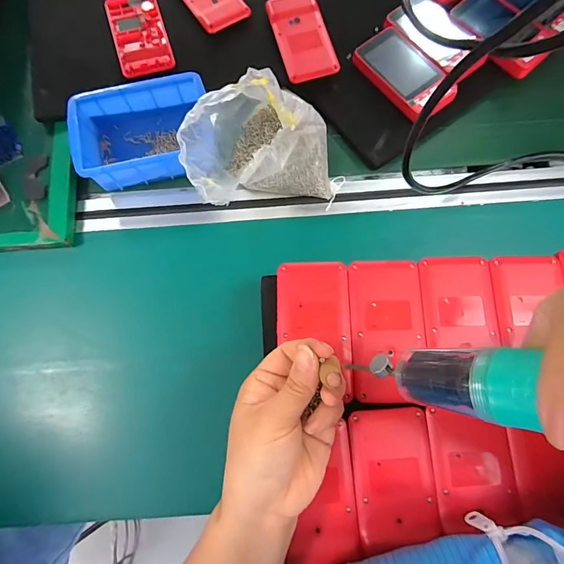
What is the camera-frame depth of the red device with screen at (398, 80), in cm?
43.5
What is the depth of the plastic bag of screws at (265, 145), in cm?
37.8
